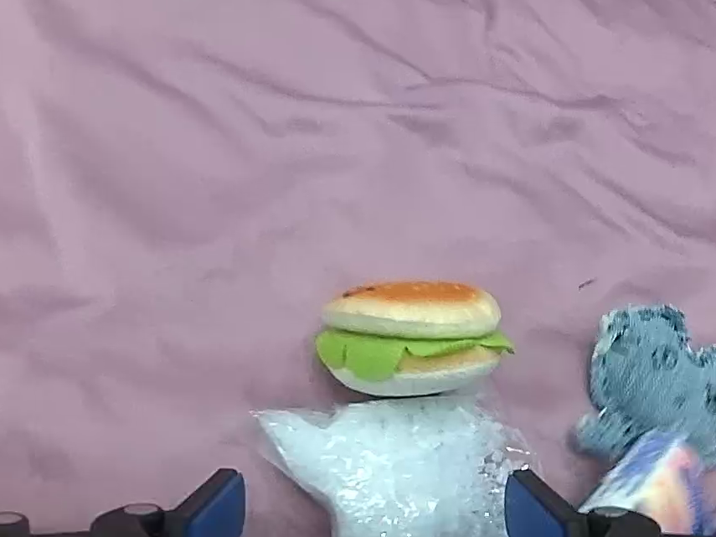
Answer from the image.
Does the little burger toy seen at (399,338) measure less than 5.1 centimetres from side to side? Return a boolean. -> True
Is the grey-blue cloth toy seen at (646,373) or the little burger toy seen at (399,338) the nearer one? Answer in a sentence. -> The little burger toy sits closer.
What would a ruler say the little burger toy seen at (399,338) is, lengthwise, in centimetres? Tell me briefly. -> Estimated 5.5 centimetres.
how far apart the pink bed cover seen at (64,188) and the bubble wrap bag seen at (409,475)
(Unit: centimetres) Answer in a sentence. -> I'd say 16.3 centimetres.
